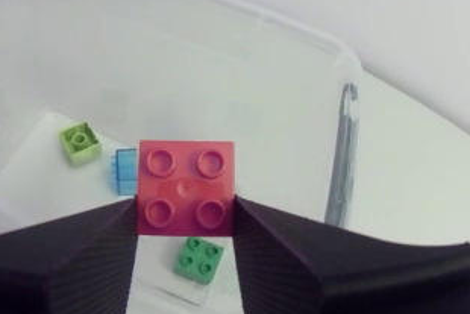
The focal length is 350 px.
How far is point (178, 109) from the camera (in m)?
0.288
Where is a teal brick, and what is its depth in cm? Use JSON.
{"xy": [202, 258], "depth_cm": 26.0}
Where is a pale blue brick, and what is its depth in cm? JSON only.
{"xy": [123, 169], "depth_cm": 29.3}
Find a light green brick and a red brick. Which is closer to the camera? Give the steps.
Light green brick: pixel (79, 141), depth ~ 32.2 cm
Red brick: pixel (187, 182), depth ~ 10.4 cm
Compare the depths: 10.4 < 32.2
Closer: red brick
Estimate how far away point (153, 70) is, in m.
0.271
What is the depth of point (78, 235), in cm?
6.1
